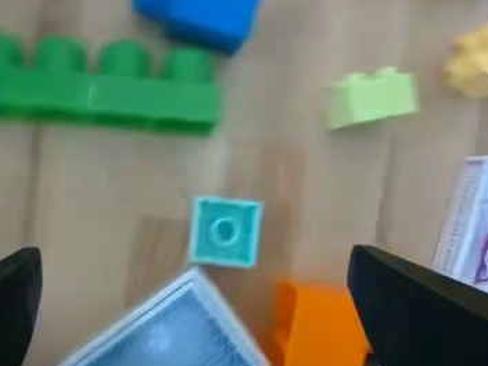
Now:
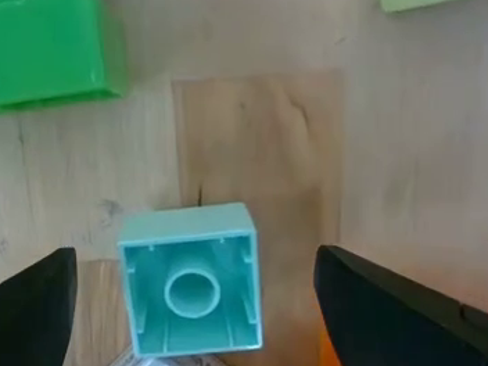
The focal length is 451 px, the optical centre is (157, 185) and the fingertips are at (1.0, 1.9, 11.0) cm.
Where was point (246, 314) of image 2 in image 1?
[247, 250]
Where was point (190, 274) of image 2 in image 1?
[224, 224]
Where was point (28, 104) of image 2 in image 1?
[169, 128]
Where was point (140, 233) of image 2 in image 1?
[206, 197]
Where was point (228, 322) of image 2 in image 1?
[237, 253]
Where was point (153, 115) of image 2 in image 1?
[219, 150]
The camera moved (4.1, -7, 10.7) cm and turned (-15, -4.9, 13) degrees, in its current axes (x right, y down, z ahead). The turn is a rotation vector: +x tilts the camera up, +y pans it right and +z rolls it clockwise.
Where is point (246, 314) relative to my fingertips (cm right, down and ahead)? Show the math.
Match in image 1: (247, 250)
Lens distortion: small
With the camera's turn undone = (247, 250) rotated by (15, 4.9, -13) degrees = (287, 105)
Disparity in y = 105 - 314 = -209 px
Pixels from centre = 105 - 185 = -80 px
Depth = (focal length * move down - pixels from centre * move ahead) / disparity = (451 * (-7) - (-80) * 10.7) / (-209) = (-3157 - (-856)) / (-209) = -2301 / (-209) = 11.0 cm
Right of the camera = (x - centre x) * depth / focal length = (246 - 157) * 11.0 / 451 = 2.2 cm
Down from the camera = (y - centre y) * depth / focal length = (314 - 185) * 11.0 / 451 = 3.1 cm
From the fingertips = (right, down, depth) - fingertips = (2.2, 3.1, 11.0) - (1.0, 1.9, 11.0) = (1.2, 1.2, 0.0) cm
Between the fingers? maybe
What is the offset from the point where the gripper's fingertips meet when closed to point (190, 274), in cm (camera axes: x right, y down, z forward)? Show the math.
Match in image 1: (224, 224)
Lens distortion: small
With the camera's turn undone = (224, 224) rotated by (15, 4.9, -13) degrees = (259, 84)
Disparity in y = 84 - 274 = -190 px
Pixels from centre = 84 - 185 = -101 px
Depth = (focal length * move down - pixels from centre * move ahead) / disparity = (451 * (-7) - (-101) * 10.7) / (-190) = (-3157 - (-1080.7)) / (-190) = -2076.3 / (-190) = 10.9 cm
Right of the camera = (x - centre x) * depth / focal length = (190 - 157) * 10.9 / 451 = 0.8 cm
Down from the camera = (y - centre y) * depth / focal length = (274 - 185) * 10.9 / 451 = 2.2 cm
From the fingertips = (right, down, depth) - fingertips = (0.8, 2.2, 10.9) - (1.0, 1.9, 11.0) = (-0.2, 0.3, -0.1) cm
Between the fingers? yes
